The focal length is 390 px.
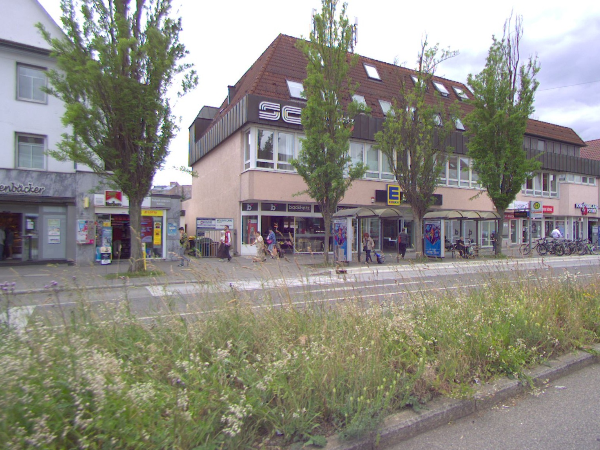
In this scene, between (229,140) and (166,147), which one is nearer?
(166,147)

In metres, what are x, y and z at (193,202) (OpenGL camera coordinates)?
(-9.36, 1.90, -34.66)

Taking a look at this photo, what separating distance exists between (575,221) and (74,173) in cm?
4327

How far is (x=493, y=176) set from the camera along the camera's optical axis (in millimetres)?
22142

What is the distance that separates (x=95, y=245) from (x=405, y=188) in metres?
15.6

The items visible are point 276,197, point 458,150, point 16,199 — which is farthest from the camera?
point 458,150

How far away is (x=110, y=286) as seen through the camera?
11469 millimetres

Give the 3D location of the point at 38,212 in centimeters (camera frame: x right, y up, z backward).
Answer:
(-1167, 52, -1790)

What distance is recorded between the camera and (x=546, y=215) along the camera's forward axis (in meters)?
36.9

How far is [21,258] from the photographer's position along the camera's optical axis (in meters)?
17.6

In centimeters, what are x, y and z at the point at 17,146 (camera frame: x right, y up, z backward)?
(-1261, 339, -1796)

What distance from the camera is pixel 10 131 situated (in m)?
17.6

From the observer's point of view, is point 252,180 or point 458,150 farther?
point 458,150

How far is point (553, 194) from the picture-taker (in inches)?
1419

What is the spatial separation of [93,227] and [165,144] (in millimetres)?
6373

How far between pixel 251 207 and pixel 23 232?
35.6 feet

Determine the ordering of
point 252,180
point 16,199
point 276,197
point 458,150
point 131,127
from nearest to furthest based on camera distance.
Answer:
point 131,127
point 16,199
point 252,180
point 276,197
point 458,150

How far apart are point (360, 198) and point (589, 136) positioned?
37.0 meters

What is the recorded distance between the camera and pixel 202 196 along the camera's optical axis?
104 ft

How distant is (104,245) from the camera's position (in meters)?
18.2

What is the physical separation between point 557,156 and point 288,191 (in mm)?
28192

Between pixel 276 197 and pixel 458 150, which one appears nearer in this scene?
pixel 276 197

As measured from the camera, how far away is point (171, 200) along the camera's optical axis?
65.5 ft
